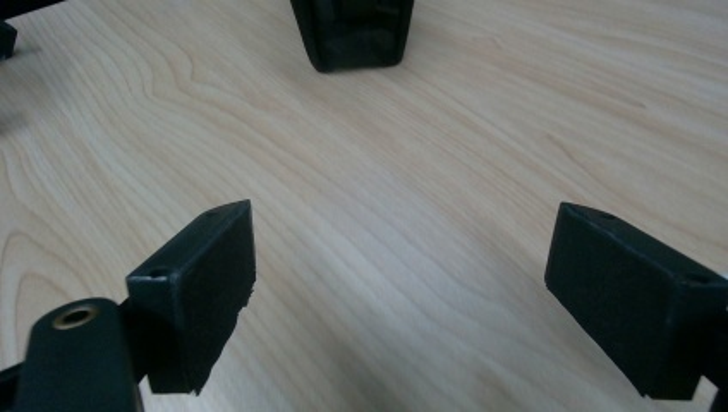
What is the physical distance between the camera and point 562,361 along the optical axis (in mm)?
125

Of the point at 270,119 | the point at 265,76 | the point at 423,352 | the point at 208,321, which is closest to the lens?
the point at 208,321

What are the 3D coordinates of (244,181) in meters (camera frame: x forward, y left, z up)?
(0.183, 0.058, 0.012)

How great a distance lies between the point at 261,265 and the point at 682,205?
184 millimetres

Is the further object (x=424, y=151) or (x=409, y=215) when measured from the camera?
(x=424, y=151)

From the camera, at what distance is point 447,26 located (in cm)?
26.8

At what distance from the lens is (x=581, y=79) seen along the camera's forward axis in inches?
8.72

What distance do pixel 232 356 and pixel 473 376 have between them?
0.272 ft

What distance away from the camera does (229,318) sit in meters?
0.080

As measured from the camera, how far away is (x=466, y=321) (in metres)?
0.135

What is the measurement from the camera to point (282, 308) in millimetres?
141

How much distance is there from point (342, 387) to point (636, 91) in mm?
224

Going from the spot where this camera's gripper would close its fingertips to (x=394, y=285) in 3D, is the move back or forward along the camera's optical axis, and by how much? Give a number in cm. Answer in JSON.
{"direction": "forward", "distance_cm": 3.3}

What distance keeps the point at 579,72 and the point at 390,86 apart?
116 mm

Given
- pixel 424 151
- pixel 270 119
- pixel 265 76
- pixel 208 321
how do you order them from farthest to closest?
pixel 265 76 > pixel 270 119 > pixel 424 151 > pixel 208 321

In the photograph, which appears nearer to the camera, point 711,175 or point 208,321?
point 208,321

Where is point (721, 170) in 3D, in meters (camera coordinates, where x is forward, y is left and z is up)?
(0.173, -0.167, 0.016)

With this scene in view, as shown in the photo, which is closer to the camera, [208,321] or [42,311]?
[208,321]

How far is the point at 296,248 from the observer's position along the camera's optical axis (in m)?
0.158

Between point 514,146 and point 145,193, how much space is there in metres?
0.185

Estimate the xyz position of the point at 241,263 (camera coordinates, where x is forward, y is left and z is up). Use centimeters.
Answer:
(8.6, 2.8, -1.3)

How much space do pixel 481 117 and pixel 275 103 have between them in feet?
0.388

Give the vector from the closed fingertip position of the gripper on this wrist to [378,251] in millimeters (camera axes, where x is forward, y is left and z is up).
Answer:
(42, 3, -12)

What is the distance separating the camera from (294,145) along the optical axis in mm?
197

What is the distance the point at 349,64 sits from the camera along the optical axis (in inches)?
9.16

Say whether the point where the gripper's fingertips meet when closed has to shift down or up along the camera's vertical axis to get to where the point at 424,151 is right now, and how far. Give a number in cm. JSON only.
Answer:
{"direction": "up", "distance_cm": 3.4}

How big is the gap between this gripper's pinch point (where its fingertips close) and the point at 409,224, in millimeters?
51
